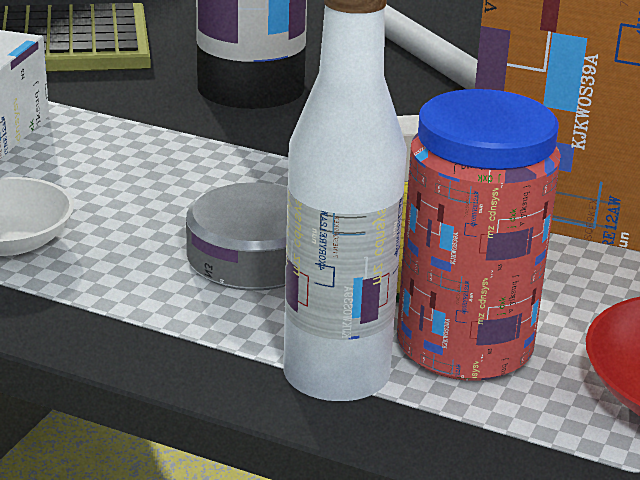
> ok so the jar at pixel (x=477, y=232) and the can at pixel (x=239, y=236), which one is further away from the camera in this shot
Format: JSON
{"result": "can"}
> Length of the straight line joining the surface at (x=338, y=472) and the surface at (x=82, y=472) in mm? Format: JSON
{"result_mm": 1313}
> The surface at (x=379, y=142) is less than 350 mm from camera, true? Format: JSON
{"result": false}
> Distance from camera: which is greater, the surface at (x=359, y=280) or the surface at (x=608, y=234)? Format: JSON
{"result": "surface at (x=608, y=234)"}
